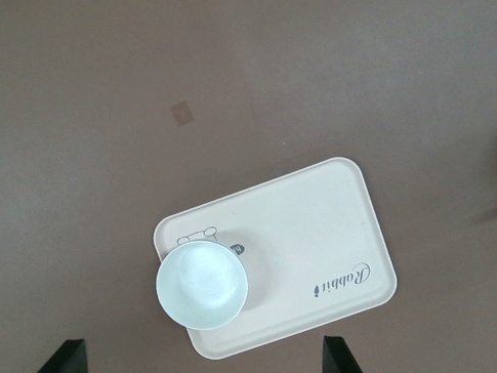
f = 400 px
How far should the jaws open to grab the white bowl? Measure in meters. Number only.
0.12
